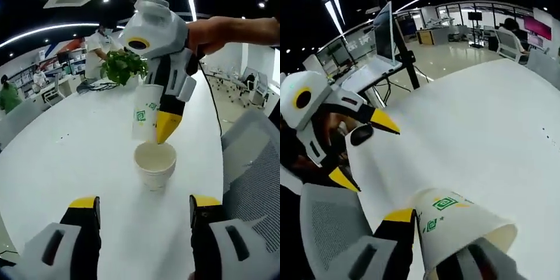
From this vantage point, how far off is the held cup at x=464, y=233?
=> 1.8 inches.
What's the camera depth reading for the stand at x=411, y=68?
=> 19.8 inches.
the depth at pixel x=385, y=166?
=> 12.8 inches.
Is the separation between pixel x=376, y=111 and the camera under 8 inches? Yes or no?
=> Yes.
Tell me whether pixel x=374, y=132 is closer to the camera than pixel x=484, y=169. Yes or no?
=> No.
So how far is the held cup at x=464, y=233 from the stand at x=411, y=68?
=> 23.7 inches.
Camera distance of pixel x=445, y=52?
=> 111.5 inches.
